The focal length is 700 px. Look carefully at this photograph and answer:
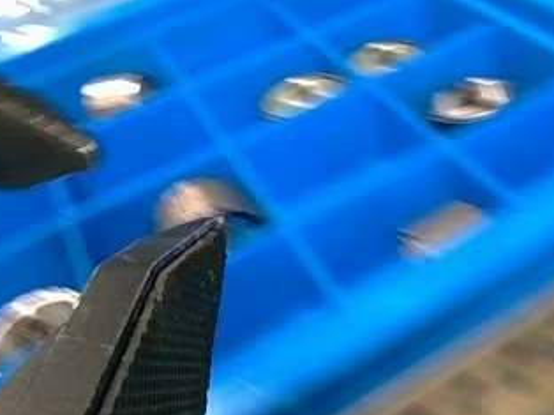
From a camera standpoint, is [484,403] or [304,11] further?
[304,11]

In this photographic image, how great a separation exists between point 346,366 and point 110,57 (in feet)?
0.687

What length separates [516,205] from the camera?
16.0cm

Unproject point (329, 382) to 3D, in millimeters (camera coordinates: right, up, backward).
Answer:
(11, -36, -147)

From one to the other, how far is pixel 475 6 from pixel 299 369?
177 millimetres

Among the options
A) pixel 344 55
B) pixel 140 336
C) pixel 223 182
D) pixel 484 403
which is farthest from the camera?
pixel 344 55

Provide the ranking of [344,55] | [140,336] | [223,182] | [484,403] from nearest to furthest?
1. [140,336]
2. [484,403]
3. [223,182]
4. [344,55]

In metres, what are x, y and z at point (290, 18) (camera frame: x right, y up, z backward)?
(0.007, 0.086, -0.316)

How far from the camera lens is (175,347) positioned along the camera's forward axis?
0.082 m

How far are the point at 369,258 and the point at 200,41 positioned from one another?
0.155 metres

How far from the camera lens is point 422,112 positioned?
0.829ft

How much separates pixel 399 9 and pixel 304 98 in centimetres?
6.5

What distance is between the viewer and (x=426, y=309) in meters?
0.149

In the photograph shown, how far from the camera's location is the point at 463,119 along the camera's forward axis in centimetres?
23.2

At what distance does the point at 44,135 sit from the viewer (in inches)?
6.11

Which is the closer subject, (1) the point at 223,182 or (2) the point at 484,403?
(2) the point at 484,403

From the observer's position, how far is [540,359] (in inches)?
7.34

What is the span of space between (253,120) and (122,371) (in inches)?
8.73

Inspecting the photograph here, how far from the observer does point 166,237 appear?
0.096m

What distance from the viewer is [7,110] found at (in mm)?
154

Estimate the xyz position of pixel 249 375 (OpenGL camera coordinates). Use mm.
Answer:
(-5, -35, -147)
